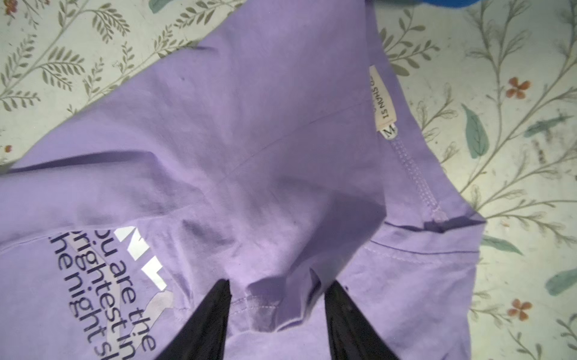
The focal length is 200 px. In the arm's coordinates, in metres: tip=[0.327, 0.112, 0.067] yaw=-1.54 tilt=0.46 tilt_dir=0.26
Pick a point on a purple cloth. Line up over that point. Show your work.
Purple cloth: at (235, 169)
Spot straight below the gripper: (285, 248)
Gap right in the image ≈ -0.035 m
Gap up in the image ≈ 0.054 m
Image right, in the arm's axes = (cos(yaw), sin(yaw)) = (cos(-1.54), sin(-1.54)) = (0.031, -1.000)
Image up, in the arm's axes = (-sin(yaw), cos(yaw)) = (1.000, 0.031)
Move = gap right · image right + gap up · image up = -0.035 · (0.031, -1.000) + 0.054 · (1.000, 0.031) = (0.053, 0.037) m
New position = tip + move = (0.327, 0.112) + (0.053, 0.037) = (0.380, 0.149) m
Length of the move = √(0.053² + 0.037²) = 0.065 m
Lined up before the move (within 0.02 m)? 0.065 ≥ 0.02, so no
